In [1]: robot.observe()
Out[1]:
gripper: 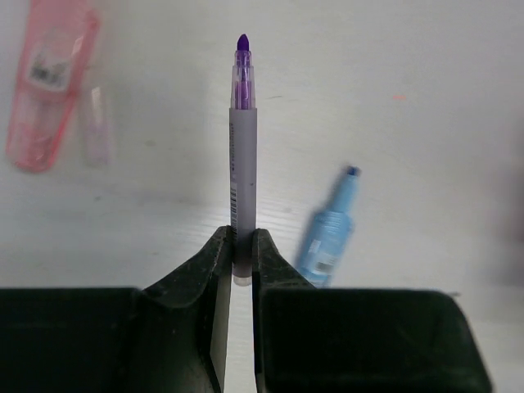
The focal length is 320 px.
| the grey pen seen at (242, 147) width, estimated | 1.1 cm |
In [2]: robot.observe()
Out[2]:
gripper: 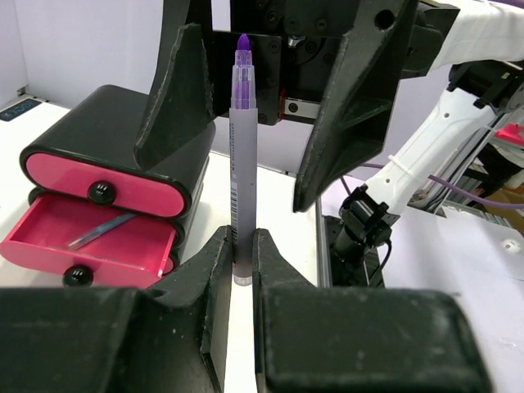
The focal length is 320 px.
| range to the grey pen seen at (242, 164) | 12.9 cm |
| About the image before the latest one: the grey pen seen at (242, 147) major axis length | 10.4 cm |
